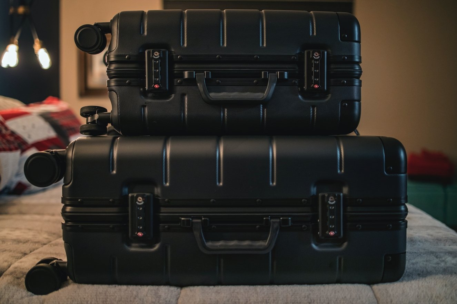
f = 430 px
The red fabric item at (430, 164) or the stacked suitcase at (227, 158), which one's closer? stacked suitcase
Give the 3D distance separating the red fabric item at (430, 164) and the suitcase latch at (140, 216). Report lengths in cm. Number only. 145.2
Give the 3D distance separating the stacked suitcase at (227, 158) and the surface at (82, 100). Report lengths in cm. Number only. 144.3
